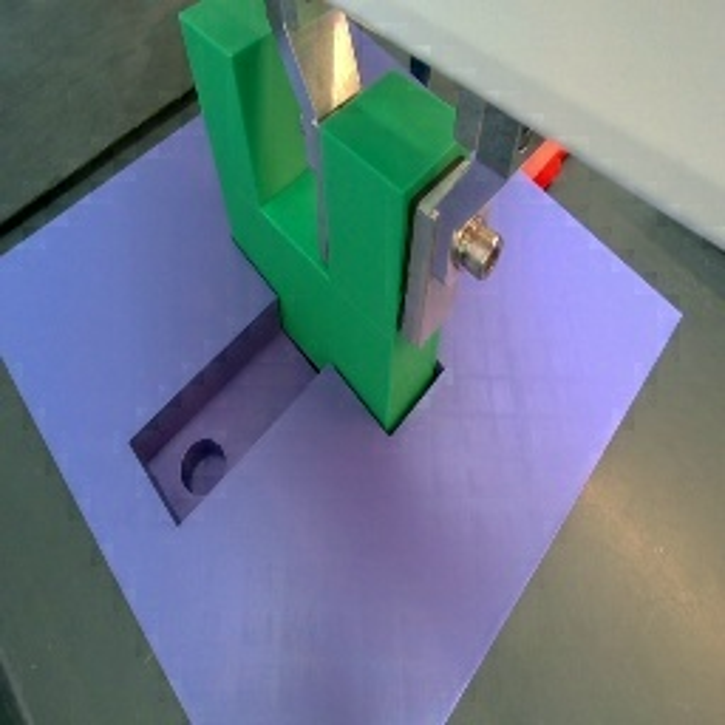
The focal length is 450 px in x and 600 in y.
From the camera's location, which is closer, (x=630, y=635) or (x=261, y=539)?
(x=261, y=539)

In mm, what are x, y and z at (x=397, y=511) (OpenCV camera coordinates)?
(16, 40, 164)

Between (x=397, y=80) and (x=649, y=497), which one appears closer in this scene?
(x=397, y=80)

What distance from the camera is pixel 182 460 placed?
0.190 metres

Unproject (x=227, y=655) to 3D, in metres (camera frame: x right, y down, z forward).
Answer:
(-0.041, 0.071, 0.144)

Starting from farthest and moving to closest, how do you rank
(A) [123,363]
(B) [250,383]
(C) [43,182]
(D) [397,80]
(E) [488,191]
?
(C) [43,182]
(B) [250,383]
(A) [123,363]
(D) [397,80]
(E) [488,191]

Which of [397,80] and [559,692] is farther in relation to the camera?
[559,692]

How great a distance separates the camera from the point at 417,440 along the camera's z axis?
6.88 inches

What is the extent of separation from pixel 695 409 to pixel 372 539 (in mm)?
204

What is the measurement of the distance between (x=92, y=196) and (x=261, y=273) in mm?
92

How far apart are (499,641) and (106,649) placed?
0.174 m

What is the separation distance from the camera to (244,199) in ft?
0.576

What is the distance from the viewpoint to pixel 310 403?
7.03 inches

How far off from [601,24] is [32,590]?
253 mm

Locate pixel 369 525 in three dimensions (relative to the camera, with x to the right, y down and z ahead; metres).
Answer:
(0.006, 0.044, 0.162)

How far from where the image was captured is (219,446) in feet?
0.631

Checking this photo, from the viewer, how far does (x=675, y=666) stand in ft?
0.646

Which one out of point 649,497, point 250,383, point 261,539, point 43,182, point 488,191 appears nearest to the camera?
point 488,191

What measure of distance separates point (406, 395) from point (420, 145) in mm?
78

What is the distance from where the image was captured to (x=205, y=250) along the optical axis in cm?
20.4

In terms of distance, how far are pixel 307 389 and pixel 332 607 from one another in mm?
63

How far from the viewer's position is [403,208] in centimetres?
10.9

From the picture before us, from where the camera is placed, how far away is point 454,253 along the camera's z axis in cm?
11.2
